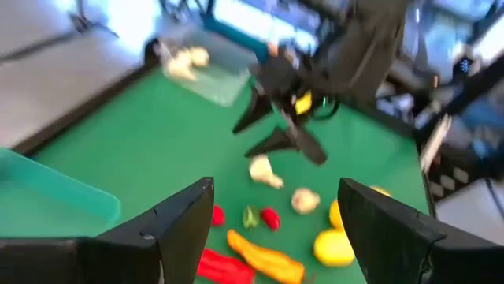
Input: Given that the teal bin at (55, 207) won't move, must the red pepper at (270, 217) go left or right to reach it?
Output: Left.
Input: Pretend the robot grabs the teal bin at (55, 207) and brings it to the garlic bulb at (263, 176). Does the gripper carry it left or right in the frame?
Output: Right.
